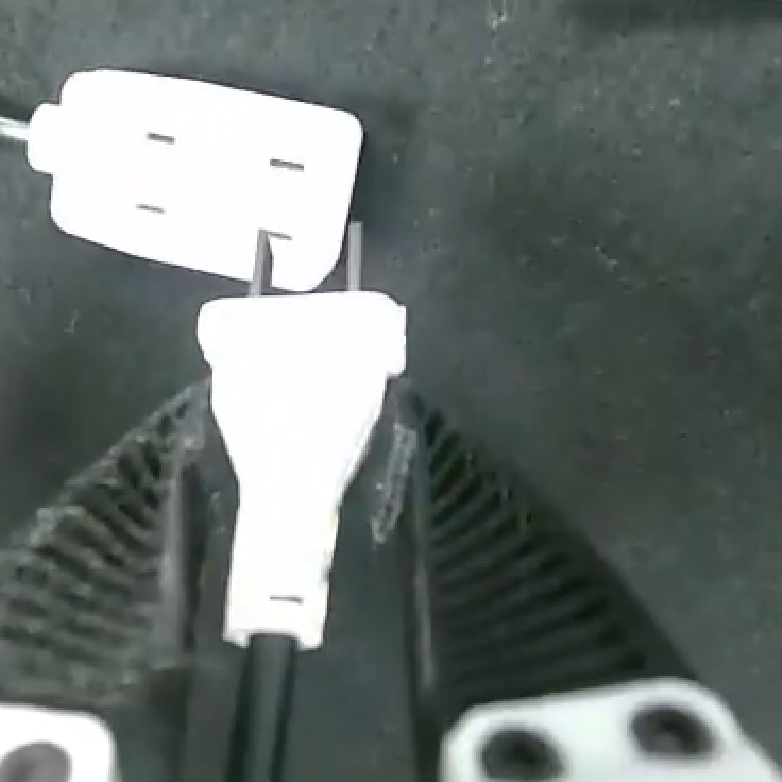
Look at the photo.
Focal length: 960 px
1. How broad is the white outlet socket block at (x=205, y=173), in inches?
1.2
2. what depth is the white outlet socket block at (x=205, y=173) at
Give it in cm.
16.2
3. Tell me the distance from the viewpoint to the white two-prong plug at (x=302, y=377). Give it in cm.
11.7
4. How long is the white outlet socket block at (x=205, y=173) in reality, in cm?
5.7
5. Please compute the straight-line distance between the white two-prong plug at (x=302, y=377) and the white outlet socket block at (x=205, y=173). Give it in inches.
2.3
